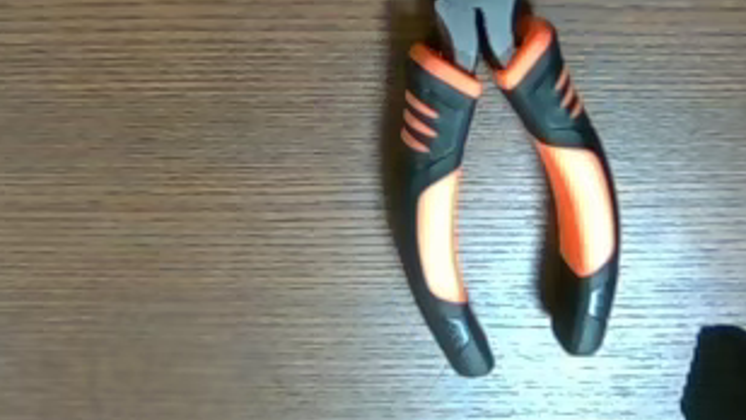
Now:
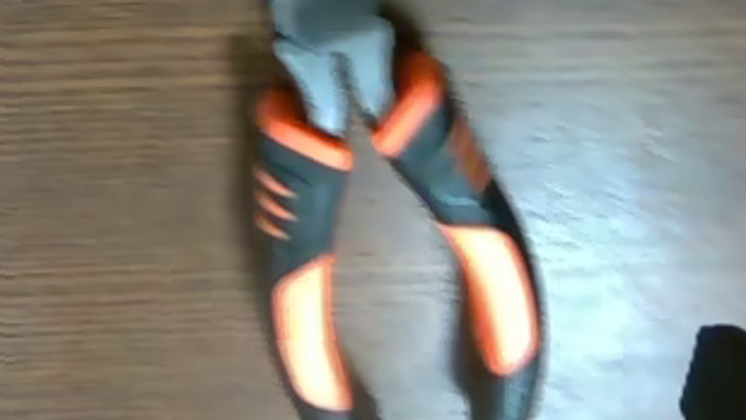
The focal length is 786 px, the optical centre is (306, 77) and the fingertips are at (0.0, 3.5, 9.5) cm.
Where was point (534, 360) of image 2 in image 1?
[612, 262]
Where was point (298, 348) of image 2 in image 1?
[429, 249]
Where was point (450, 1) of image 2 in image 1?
out of view
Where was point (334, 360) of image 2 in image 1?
[455, 262]
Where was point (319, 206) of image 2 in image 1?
[456, 127]
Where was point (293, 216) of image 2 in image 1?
[435, 133]
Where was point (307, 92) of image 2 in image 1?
[452, 38]
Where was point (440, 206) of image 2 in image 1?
[545, 131]
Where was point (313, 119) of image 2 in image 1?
[455, 59]
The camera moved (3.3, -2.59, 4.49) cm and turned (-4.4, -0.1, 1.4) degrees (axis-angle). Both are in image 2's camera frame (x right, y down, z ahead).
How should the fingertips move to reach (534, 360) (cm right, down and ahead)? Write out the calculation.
In image 1: (612, 262)
Lens distortion: small
With the camera's turn undone = (612, 262) rotated by (4.4, 0.1, -1.4) degrees = (613, 192)
Shift in y = 192 - 360 = -168 px
Pixels from centre = 192 - 77 = 115 px
Depth = (focal length * move down - pixels from centre * move ahead) / shift = (786 * (-2.59) - 115 * 4.49) / (-168) = (-2035.74 - 516.35) / (-168) = -2552.09 / (-168) = 15.2 cm
Right of the camera = (x - centre x) * depth / focal length = (534 - 306) * 15.2 / 786 = 4.4 cm
Down from the camera = (y - centre y) * depth / focal length = (360 - 77) * 15.2 / 786 = 5.5 cm
Offset = (right, down, depth) - fingertips = (4.4, 5.5, 15.2) - (0.0, 3.5, 9.5) = (4.4, 2.0, 5.7) cm
Would the fingertips close on that exact spot? no
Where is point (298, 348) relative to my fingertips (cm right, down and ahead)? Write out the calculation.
In image 1: (429, 249)
Lens distortion: small
With the camera's turn undone = (429, 249) rotated by (4.4, 0.1, -1.4) degrees = (432, 184)
Shift in y = 184 - 348 = -164 px
Pixels from centre = 184 - 77 = 107 px
Depth = (focal length * move down - pixels from centre * move ahead) / shift = (786 * (-2.59) - 107 * 4.49) / (-164) = (-2035.74 - 480.43) / (-164) = -2516.17 / (-164) = 15.3 cm
Right of the camera = (x - centre x) * depth / focal length = (298 - 306) * 15.3 / 786 = -0.2 cm
Down from the camera = (y - centre y) * depth / focal length = (348 - 77) * 15.3 / 786 = 5.3 cm
Offset = (right, down, depth) - fingertips = (-0.2, 5.3, 15.3) - (0.0, 3.5, 9.5) = (-0.2, 1.8, 5.8) cm
Would the fingertips close on that exact spot? no
